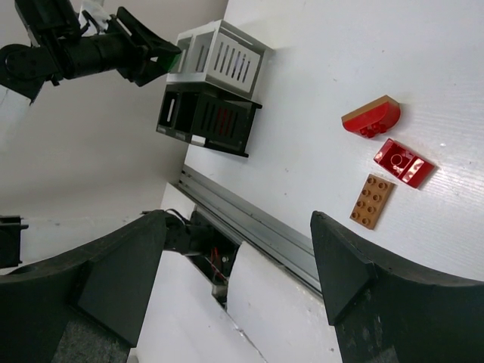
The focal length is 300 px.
**Question:** in the picture, is the orange-brown plate @ (373, 200) down or up relative to the curved red brick @ (370, 119)?
**Answer:** down

**Question:** I need to know whether the orange-brown plate @ (373, 200) is too wide for fingers that open to 0.05 m. Is it? True or false?
**Answer:** false

**Question:** where is the flat red brick @ (402, 162) relative to the orange-brown plate @ (373, 200) in camera left/right, up/down, forward/back terms? Use metres.
**Answer:** 0.021 m right, 0.044 m up and 0.029 m back

**Question:** Is the flat red brick @ (402, 162) narrow enough to fit between the fingers when they open to 0.08 m? True or false?
**Answer:** true

**Question:** Would the curved red brick @ (370, 119) turn out narrow enough for fingers spreading to 0.093 m? True or false?
**Answer:** true

